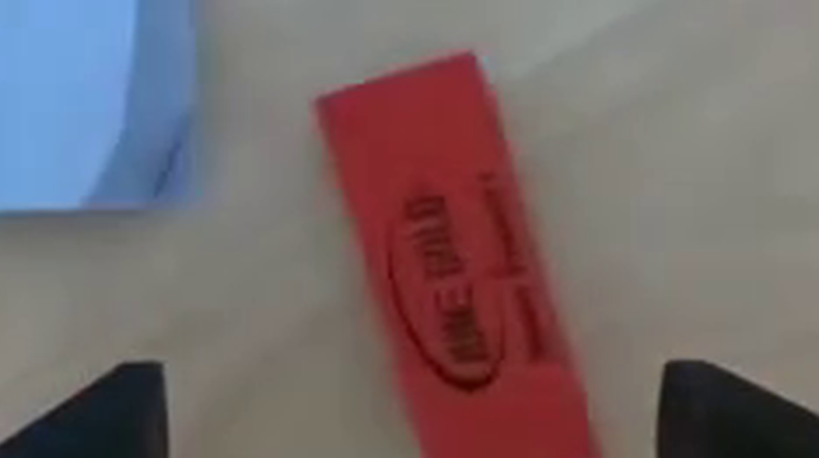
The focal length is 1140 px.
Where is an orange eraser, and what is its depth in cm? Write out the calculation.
Pixel: (414, 124)
Edge pixels: (378, 303), (536, 256)
Size in pixels = sqrt((536 - 378)^2 + (303 - 256)^2) = 165 px
True size ≈ 1.9 cm
Depth = focal length * true size / size in pixels = 1140 * 1.9 / 165 = 13.1 cm
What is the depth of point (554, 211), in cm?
13.7
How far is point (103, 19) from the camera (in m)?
0.12
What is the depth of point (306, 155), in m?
0.14
